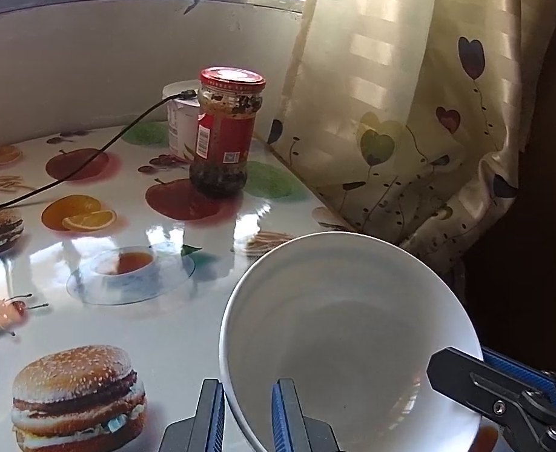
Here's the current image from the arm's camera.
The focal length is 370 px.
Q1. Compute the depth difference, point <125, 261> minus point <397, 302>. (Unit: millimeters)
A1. approx. 138 mm

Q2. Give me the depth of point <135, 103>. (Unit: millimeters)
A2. approx. 515 mm

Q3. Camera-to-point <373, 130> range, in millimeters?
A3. approx. 494 mm

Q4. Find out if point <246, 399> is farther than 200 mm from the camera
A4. no

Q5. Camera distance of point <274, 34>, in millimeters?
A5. approx. 560 mm

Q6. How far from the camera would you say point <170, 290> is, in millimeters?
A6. approx. 288 mm

